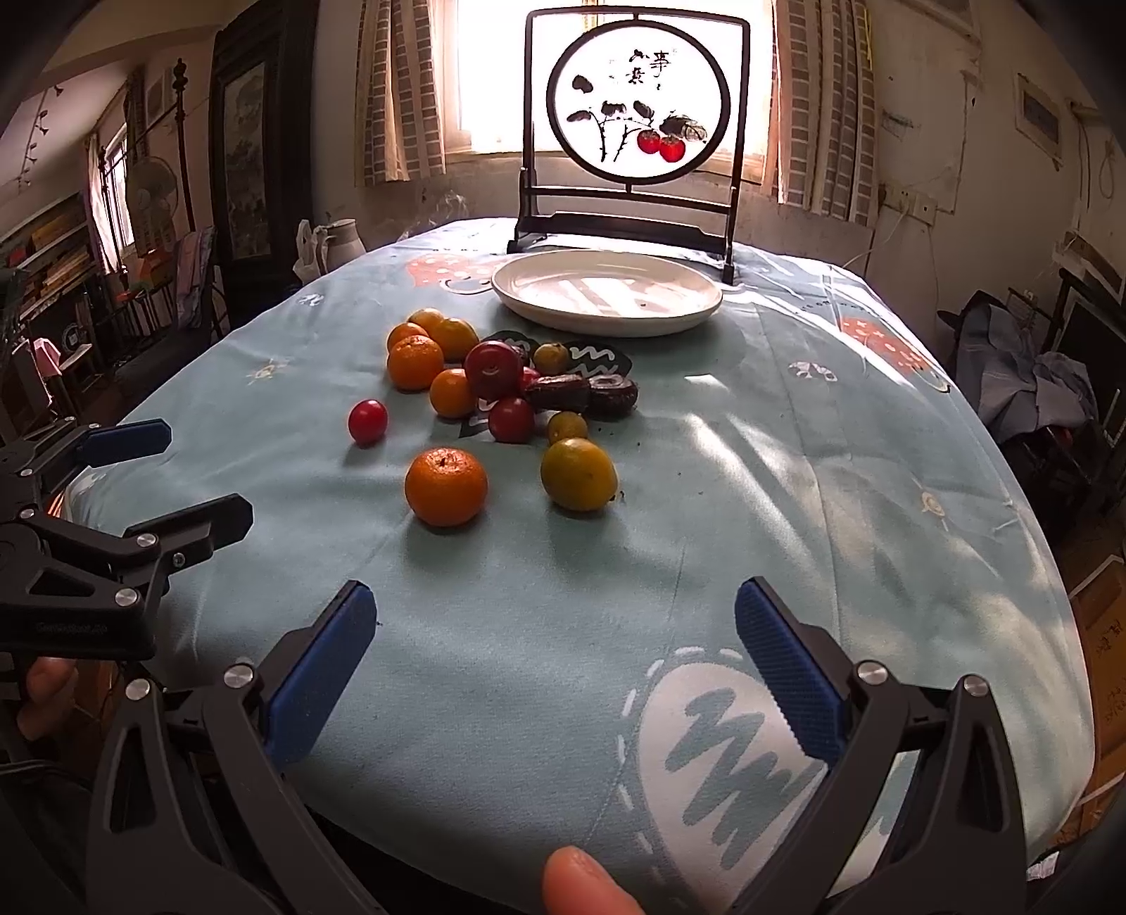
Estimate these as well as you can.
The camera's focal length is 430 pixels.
how wide is the big red apple, more than 7.2 centimetres?
Answer:
no
whats closer to the camera the yellow-green citrus or the small red fruit
Answer:
The yellow-green citrus, I think.
Give the depth of the dark framed round screen relative to the camera.
Answer:
50.9 centimetres or so.
Say the depth of the light blue patterned cloth.
Answer:
23.7 centimetres, roughly.
What's the grasp width for the orange?
Answer:
I'd estimate 4.5 centimetres.
